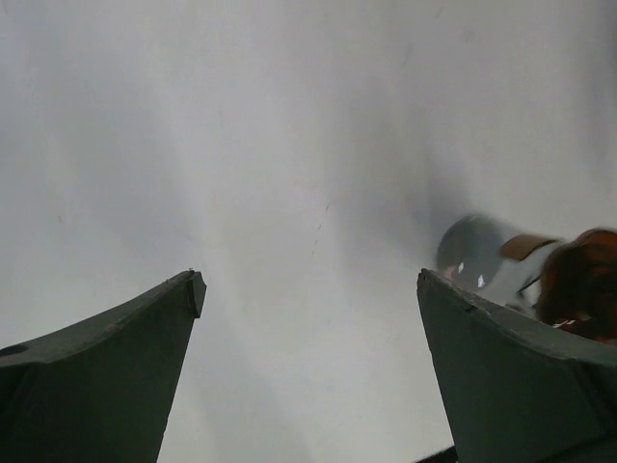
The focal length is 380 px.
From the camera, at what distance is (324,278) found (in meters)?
0.364

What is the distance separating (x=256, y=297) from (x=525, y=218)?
29.5cm

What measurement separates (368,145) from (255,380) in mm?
250

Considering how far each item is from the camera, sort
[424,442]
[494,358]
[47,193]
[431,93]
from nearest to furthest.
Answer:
[494,358], [47,193], [431,93], [424,442]

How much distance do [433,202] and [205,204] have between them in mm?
219

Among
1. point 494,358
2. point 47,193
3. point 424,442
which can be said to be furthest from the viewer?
point 424,442

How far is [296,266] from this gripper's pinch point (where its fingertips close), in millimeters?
207

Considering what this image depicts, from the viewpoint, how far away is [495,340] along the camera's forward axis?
88mm

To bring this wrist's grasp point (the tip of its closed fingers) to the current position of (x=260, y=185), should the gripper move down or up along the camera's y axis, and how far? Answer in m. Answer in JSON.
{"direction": "up", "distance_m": 0.061}

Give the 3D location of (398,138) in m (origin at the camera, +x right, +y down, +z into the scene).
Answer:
(0.083, -0.091, 0.359)

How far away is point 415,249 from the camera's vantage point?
38.0cm

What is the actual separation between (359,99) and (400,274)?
0.570 ft

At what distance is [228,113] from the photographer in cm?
32.3

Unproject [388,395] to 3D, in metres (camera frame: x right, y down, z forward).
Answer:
(0.081, 0.172, 0.399)

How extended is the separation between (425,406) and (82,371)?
1.344ft

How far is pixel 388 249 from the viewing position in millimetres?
374

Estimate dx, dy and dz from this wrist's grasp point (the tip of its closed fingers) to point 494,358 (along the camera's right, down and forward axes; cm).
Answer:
(4.5, 1.2, -6.0)

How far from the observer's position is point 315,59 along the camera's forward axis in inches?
13.05

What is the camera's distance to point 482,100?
0.371 m

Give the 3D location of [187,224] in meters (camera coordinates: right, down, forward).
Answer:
(-0.109, -0.009, 0.329)

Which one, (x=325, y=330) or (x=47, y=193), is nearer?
(x=47, y=193)

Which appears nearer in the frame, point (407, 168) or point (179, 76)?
point (179, 76)

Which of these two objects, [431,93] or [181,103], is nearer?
[181,103]

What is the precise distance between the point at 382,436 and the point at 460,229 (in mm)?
238

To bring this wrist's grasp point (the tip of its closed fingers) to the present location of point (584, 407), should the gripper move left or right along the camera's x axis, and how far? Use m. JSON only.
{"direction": "right", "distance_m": 0.046}

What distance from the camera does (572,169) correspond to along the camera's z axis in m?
0.405

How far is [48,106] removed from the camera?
0.294 meters
